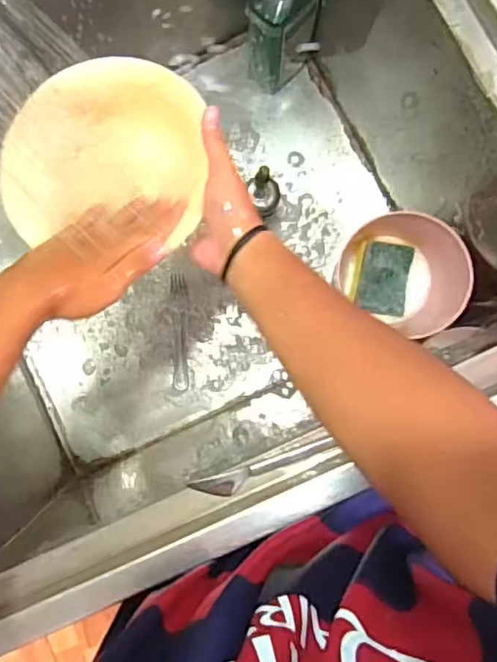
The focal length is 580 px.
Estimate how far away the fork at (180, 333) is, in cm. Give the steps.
Edge pixels: (178, 272), (180, 393)
Actual size ≈ 18.5 cm
Apparent size = sqrt((180 - 178)^2 + (393 - 272)^2) = 121 px
Distance from the camera = focal length * actual size / apparent size = 580 * 18.5 / 121 = 88.7 cm
